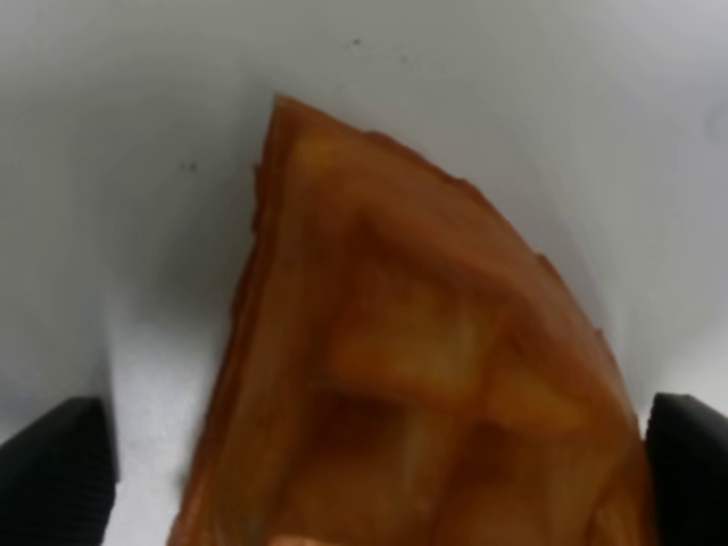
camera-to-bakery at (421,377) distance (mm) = 96
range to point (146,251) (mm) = 117
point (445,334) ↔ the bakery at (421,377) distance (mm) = 7
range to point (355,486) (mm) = 98
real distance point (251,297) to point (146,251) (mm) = 21
